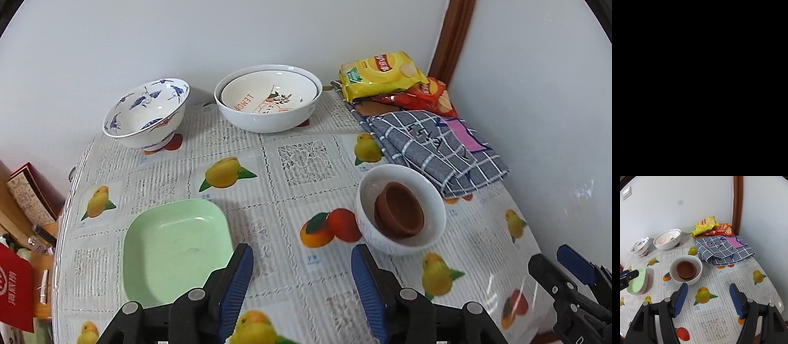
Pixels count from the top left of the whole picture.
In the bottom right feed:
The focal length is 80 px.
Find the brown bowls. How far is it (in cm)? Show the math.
Location: (686, 269)
Endpoints: (676, 268), (696, 271)
Apparent size = √((696 − 676)² + (271 − 268)²) = 20 px
Real size ≈ 7.2 cm
Depth = focal length × real size ÷ apparent size = 80 × 7.2 ÷ 20 = 28.8 cm
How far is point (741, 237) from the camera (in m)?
0.608
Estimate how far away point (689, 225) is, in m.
0.534
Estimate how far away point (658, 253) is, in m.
0.422
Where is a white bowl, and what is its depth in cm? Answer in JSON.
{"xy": [698, 265], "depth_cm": 29.4}
